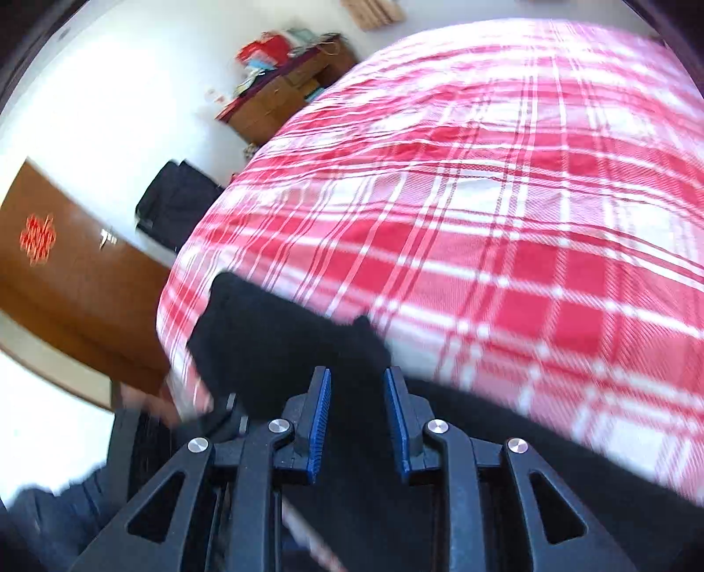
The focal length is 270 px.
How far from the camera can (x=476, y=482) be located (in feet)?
0.17

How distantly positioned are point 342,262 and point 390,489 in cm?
19.5

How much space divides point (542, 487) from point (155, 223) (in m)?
2.18

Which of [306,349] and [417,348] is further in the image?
[306,349]

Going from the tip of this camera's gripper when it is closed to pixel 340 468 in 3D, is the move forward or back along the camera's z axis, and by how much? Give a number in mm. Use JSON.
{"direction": "forward", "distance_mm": 31}

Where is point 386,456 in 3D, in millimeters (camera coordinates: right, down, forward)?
(20, 97, 150)

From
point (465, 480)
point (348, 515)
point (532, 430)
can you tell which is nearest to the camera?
point (465, 480)

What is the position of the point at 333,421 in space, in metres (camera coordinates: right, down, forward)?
(-0.014, 0.083, 0.177)

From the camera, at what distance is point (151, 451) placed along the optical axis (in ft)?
0.44

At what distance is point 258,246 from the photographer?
358mm

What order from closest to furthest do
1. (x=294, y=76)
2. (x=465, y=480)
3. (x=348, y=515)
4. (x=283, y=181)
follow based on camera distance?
(x=465, y=480), (x=348, y=515), (x=283, y=181), (x=294, y=76)

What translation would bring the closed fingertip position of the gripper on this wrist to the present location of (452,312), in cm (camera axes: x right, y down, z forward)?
(6.5, -3.0, 4.5)

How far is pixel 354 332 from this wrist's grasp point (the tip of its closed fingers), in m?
0.07

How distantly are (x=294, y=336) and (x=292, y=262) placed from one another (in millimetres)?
102

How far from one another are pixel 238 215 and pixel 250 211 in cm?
3.6

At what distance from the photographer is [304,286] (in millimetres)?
267

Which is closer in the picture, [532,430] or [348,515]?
[532,430]

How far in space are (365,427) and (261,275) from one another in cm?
22.9

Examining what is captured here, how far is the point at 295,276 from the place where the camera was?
28.2 centimetres

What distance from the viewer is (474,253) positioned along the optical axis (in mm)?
184

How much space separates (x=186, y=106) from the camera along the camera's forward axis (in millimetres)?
1370

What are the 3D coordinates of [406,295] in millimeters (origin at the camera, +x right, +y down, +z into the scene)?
(39, -6, 201)

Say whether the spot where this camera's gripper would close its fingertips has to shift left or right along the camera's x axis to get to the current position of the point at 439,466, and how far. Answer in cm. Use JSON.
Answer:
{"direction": "right", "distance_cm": 2.3}

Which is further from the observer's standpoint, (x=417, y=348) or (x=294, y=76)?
(x=294, y=76)

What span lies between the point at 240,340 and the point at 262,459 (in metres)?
0.23

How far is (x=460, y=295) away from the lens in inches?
6.95

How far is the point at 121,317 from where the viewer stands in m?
1.43
